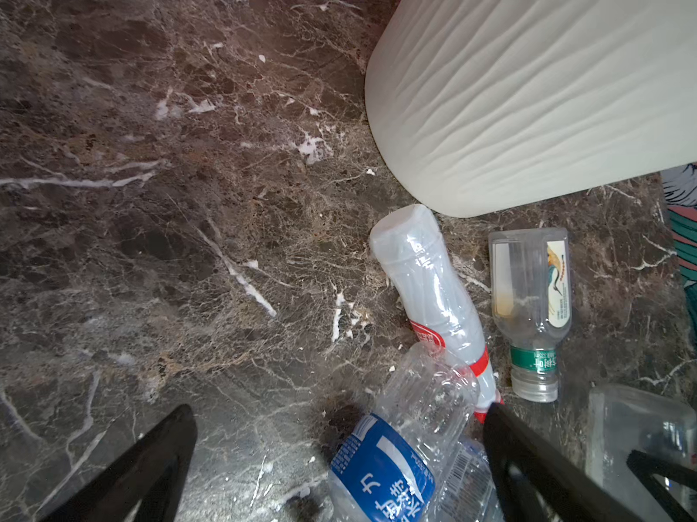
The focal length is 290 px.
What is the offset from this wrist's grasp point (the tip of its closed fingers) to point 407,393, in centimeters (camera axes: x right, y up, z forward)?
(4.7, -4.4, 12.5)

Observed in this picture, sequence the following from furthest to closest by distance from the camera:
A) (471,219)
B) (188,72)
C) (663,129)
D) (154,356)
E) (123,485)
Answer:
(471,219)
(188,72)
(154,356)
(663,129)
(123,485)

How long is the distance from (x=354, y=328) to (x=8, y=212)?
0.24 metres

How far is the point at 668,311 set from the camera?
0.51m

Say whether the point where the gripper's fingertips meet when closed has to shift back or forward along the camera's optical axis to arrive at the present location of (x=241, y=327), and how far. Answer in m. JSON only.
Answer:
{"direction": "forward", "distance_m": 0.121}

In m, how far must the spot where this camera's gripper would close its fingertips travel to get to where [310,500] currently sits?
0.18

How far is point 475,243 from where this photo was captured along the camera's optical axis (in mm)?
340

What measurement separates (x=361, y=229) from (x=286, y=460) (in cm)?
18.5

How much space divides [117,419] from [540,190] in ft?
1.09

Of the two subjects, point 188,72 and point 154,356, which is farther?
point 188,72

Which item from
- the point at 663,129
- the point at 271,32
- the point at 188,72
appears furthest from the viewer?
the point at 271,32

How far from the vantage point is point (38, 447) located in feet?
0.53

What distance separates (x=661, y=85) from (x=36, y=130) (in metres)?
0.35

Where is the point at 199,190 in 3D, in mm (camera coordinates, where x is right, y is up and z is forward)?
(-113, 50, 217)

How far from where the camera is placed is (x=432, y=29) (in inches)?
7.89

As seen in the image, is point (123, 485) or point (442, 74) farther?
point (442, 74)

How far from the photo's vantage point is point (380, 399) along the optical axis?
23.2cm

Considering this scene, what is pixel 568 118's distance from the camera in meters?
0.17

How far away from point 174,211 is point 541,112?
24.6 cm

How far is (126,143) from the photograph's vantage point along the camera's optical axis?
20.0cm

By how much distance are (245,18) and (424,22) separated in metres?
0.16

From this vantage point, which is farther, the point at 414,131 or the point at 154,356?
the point at 414,131

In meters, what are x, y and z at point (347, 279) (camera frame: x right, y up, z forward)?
(-0.002, -0.015, 0.262)

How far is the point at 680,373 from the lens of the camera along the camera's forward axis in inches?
19.56

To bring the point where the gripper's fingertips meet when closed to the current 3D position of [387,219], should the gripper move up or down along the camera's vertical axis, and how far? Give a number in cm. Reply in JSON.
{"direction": "up", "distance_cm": 8.1}

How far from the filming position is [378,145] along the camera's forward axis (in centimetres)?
29.1

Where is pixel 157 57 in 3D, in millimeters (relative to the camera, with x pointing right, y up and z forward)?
(-146, 147, 216)
